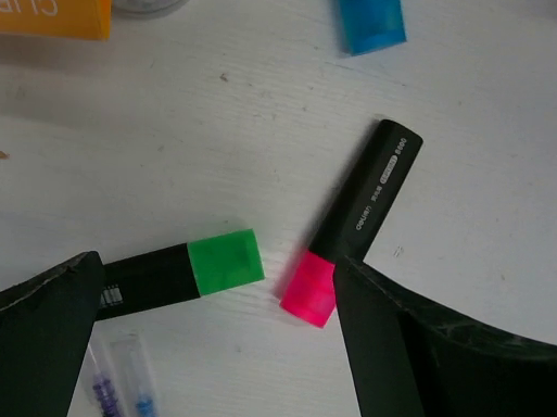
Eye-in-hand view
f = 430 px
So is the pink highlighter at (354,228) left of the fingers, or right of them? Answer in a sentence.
From the hand's current position, the pink highlighter at (354,228) is to the right.
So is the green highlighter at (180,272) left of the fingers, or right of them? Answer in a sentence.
From the hand's current position, the green highlighter at (180,272) is to the left.
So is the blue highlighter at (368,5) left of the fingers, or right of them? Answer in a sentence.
From the hand's current position, the blue highlighter at (368,5) is to the right.
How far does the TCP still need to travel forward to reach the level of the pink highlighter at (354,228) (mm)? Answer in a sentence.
The along-axis distance from the fingertips to the pink highlighter at (354,228) works out to 42 mm.
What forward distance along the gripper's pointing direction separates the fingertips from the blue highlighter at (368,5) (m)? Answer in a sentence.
The along-axis distance from the fingertips to the blue highlighter at (368,5) works out to 0.103 m.
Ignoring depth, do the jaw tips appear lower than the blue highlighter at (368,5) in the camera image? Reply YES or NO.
YES.
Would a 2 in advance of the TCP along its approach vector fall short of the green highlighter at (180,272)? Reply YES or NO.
NO
